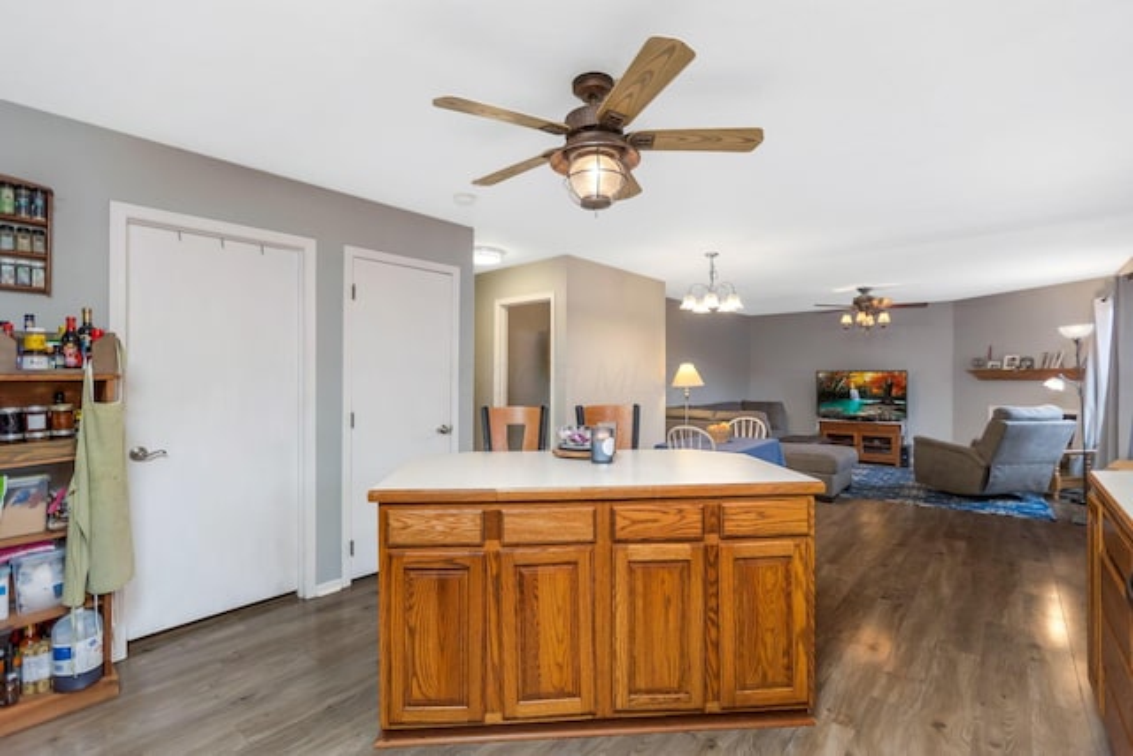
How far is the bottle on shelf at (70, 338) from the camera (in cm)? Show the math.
Edges: (70, 315), (70, 368)
Real span ~ 21.0 cm
Apparent span = 368 - 315 = 53 px
Focal length ~ 550 px
Depth = focal length * real span / apparent span = 550 * 21.0 / 53 = 217.9 cm
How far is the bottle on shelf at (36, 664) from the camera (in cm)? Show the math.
Edges: (32, 625), (37, 694)
Real span ~ 26.4 cm
Apparent span = sqrt((37 - 32)**2 + (694 - 625)**2) = 69 px
Depth = focal length * real span / apparent span = 550 * 26.4 / 69 = 210.4 cm
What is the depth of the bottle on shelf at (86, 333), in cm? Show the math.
Edges: (90, 307), (82, 361)
Real span ~ 21.5 cm
Apparent span = sqrt((90 - 82)**2 + (361 - 307)**2) = 55 px
Depth = focal length * real span / apparent span = 550 * 21.5 / 55 = 215.0 cm
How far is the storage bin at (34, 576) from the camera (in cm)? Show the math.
Edges: (36, 551), (36, 611)
Real span ~ 23.1 cm
Apparent span = 611 - 551 = 60 px
Depth = focal length * real span / apparent span = 550 * 23.1 / 60 = 211.8 cm
